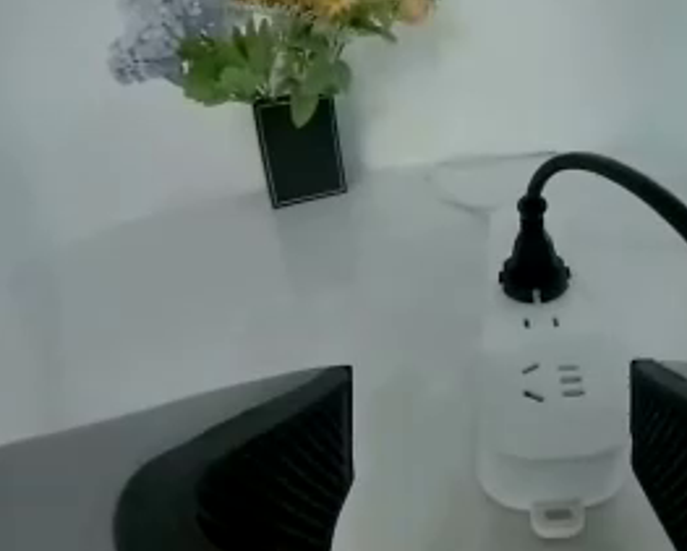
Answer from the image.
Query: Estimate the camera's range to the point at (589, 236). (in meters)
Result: about 0.286 m
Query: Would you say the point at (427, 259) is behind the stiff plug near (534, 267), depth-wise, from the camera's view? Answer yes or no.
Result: yes
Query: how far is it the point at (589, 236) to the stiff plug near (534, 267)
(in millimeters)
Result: about 155 mm
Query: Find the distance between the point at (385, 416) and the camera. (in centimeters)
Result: about 19.5 cm
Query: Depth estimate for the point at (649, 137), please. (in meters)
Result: about 0.445 m
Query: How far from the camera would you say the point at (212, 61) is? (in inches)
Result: about 13.6 in
